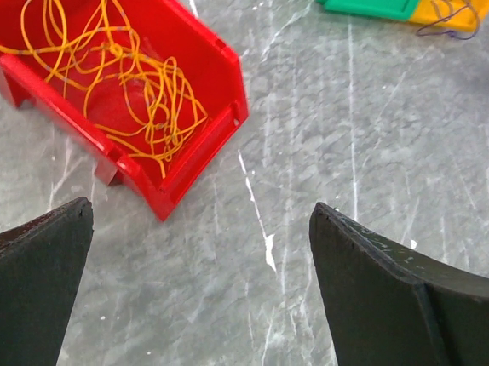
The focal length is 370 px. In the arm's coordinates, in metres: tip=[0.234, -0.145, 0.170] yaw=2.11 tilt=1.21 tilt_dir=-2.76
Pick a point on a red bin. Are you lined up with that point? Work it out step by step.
Red bin: at (214, 60)
Spot straight below the gripper: (132, 238)
Offset right in the picture ≈ 0.039 m
Offset up in the picture ≈ 0.127 m
Picture right, in the arm's axes = (cos(yaw), sin(yaw)) = (cos(2.11), sin(2.11)) = (-0.513, 0.858)
Picture up, in the arm's axes = (-sin(yaw), cos(yaw)) = (-0.858, -0.513)
Move = offset right * picture right + offset up * picture up = 0.039 * (-0.513, 0.858) + 0.127 * (-0.858, -0.513) = (-0.129, -0.032) m
New position = tip + move = (0.234, -0.145) + (-0.129, -0.032) = (0.105, -0.177) m
Length of the move = sqrt((-0.129)^2 + (-0.032)^2) = 0.133 m
Lined up (within 0.02 m)? 0.133 >= 0.02, so no
